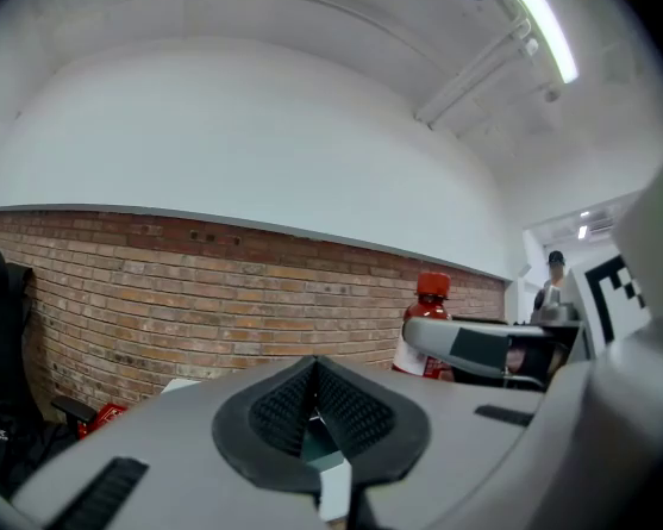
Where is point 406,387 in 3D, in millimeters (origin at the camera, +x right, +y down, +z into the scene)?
(35, 54, 69)

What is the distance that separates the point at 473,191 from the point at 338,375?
89.97 inches

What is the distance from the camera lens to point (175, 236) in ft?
2.025

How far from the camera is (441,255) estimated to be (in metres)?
1.100

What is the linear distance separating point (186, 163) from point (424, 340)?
0.924m

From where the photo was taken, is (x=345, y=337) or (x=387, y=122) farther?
(x=387, y=122)

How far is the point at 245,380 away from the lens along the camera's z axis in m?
0.068

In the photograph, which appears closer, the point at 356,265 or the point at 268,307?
the point at 268,307

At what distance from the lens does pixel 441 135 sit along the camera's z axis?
155.5cm

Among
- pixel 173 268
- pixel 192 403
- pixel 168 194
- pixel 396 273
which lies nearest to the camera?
pixel 192 403

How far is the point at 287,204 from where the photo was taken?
710 mm

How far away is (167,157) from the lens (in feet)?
1.688

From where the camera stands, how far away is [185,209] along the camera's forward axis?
1.752 feet

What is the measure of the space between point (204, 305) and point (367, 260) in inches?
33.14

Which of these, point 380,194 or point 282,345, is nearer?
point 282,345

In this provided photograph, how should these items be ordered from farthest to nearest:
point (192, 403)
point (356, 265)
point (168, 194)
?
point (356, 265)
point (168, 194)
point (192, 403)

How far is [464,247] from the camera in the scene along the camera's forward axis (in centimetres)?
127.9

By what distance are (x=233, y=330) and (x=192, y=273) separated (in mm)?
305

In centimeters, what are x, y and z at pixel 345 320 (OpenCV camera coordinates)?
(7.5, 28.4, 88.9)

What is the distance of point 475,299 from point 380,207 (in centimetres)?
143.3

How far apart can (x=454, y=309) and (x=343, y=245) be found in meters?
1.110

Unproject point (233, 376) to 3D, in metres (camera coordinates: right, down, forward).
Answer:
(-0.046, 0.054, 0.070)

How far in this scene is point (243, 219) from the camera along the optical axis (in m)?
0.631
